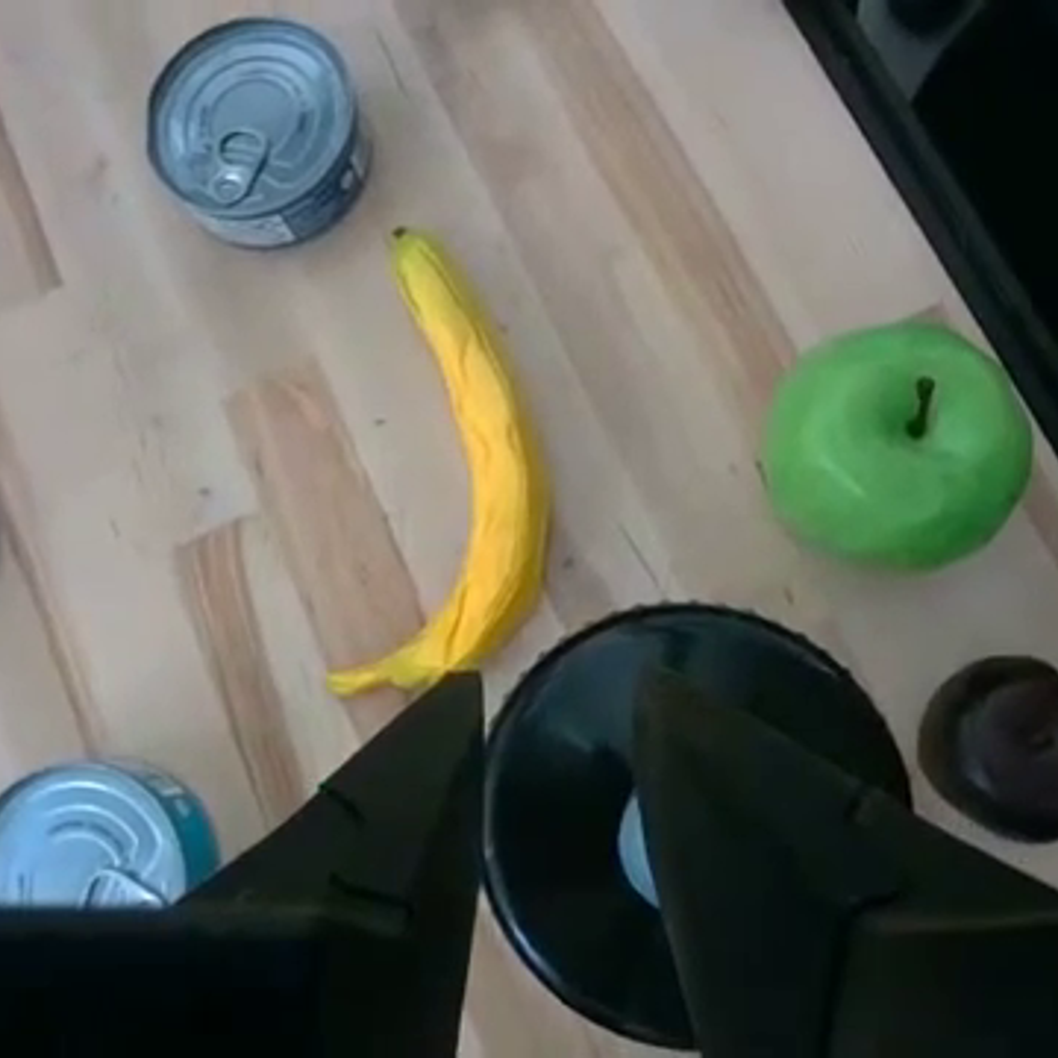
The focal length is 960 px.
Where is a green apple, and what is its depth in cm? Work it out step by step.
Location: (894, 445)
Edge pixels: (896, 324), (896, 565)
Span in the image = 565 - 324 = 241 px
Actual span ≈ 7.4 cm
Depth = focal length · actual span / span in the image = 960 · 7.4 / 241 = 29.5 cm
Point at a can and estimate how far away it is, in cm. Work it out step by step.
Location: (254, 119)
Edge pixels: (157, 168), (357, 101)
Span in the image = √((357 - 157)² + (168 - 101)²) = 211 px
Actual span ≈ 8.3 cm
Depth = focal length · actual span / span in the image = 960 · 8.3 / 211 = 37.8 cm
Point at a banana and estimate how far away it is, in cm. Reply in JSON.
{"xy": [483, 612], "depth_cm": 32.3}
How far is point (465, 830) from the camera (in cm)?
8.3
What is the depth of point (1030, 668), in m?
0.294
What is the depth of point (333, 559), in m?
0.367
